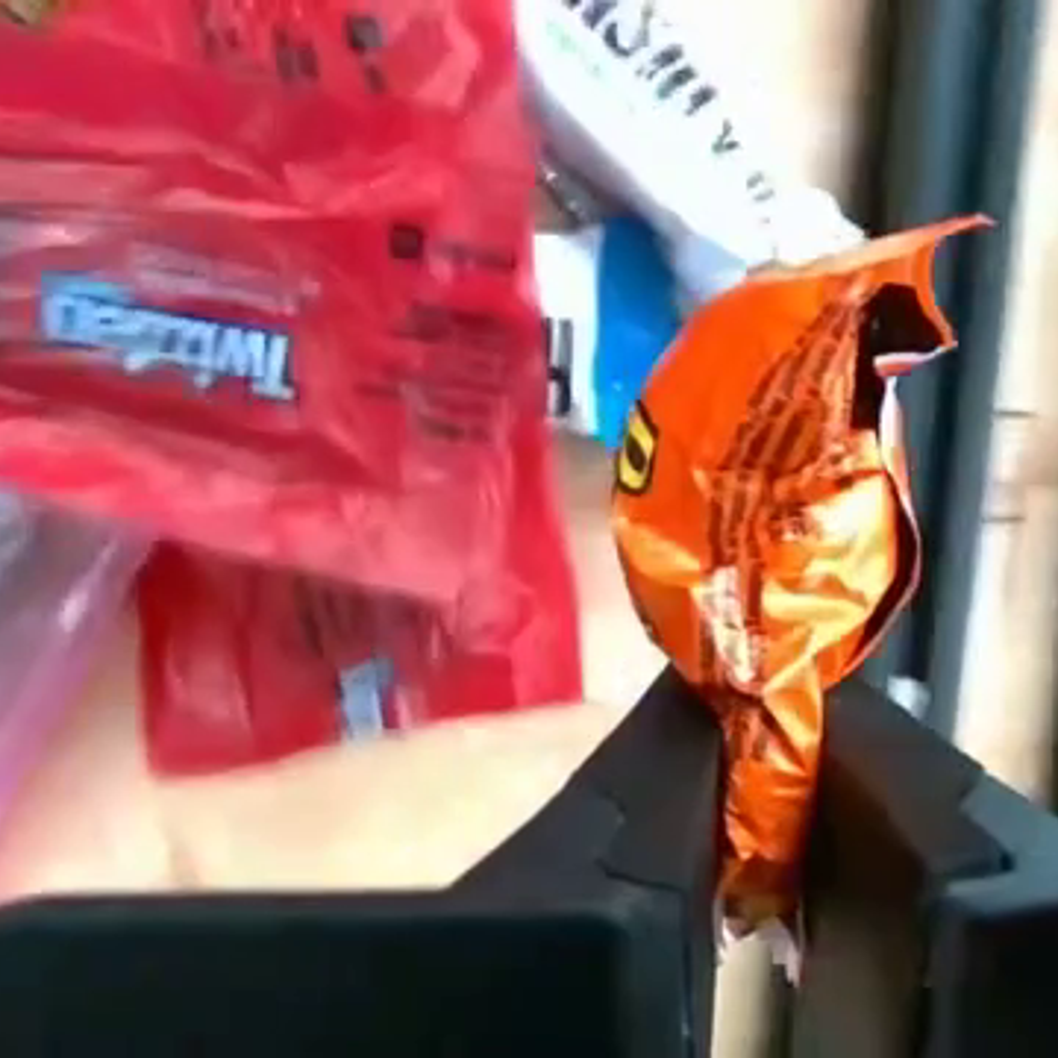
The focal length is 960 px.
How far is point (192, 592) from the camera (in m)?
0.132
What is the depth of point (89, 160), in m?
0.113
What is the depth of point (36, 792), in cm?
13.4
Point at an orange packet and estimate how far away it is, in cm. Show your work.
Pixel: (765, 539)
Edge pixels: (616, 525), (916, 583)
Apparent size = √((916 − 616)² + (583 − 525)²) = 306 px
True size ≈ 2.8 cm
Depth = focal length × true size / apparent size = 960 × 2.8 / 306 = 8.8 cm
